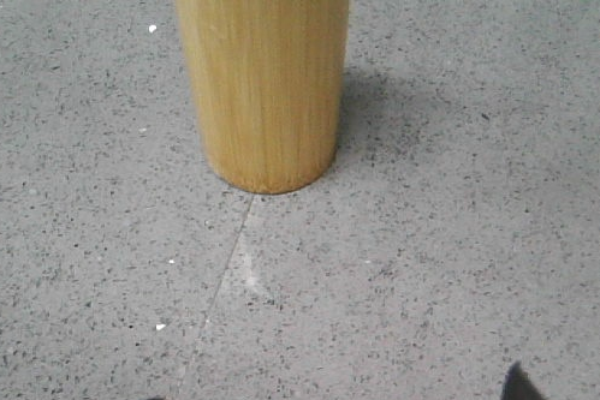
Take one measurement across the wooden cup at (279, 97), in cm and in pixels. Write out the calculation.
Real span ~ 7.5 cm
Edge pixels: (192, 97), (339, 97)
Apparent span = 339 - 192 = 147 px
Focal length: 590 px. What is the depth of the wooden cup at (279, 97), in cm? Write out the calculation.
Distance from the camera = focal length * real span / apparent span = 590 * 7.5 / 147 = 30.1 cm
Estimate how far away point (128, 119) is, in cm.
36.6
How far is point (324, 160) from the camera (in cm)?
34.0
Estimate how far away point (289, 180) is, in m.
0.333
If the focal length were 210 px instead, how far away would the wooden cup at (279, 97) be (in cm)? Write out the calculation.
Distance from the camera = focal length * real span / apparent span = 210 * 7.5 / 147 = 10.7 cm
